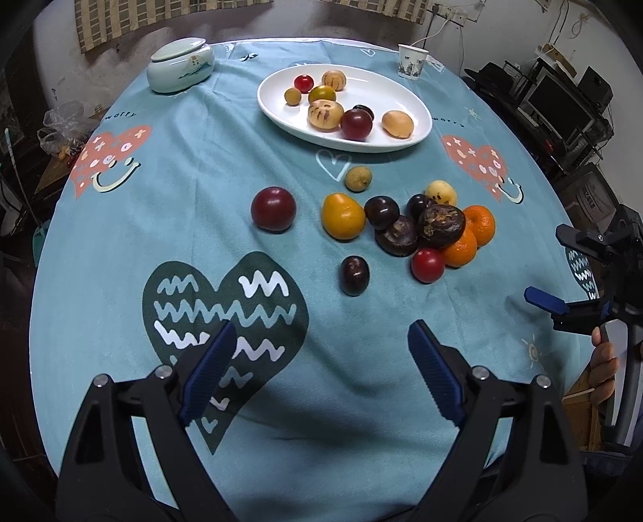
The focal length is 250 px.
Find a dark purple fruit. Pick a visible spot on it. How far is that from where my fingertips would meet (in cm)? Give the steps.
Where the fingertips would meet: pixel (321, 319), depth ≈ 13.1 cm
Dark purple fruit: pixel (353, 270), depth ≈ 18.8 cm
Forward = object depth - fingertip depth = 18.8 - 13.1 = 5.7 cm
Right of the fingertips ≈ 2.5 cm
Down from the fingertips ≈ -2.3 cm
Distance = √(forward² + right² + down²) = √(5.7² + 2.5² + (-2.3)²) = 6.6 cm
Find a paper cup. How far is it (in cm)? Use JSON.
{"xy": [412, 58], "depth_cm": 39.3}
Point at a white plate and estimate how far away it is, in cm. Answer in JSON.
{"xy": [369, 89], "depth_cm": 35.4}
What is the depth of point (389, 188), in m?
0.260
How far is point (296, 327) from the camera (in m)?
0.181
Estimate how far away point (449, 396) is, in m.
0.067
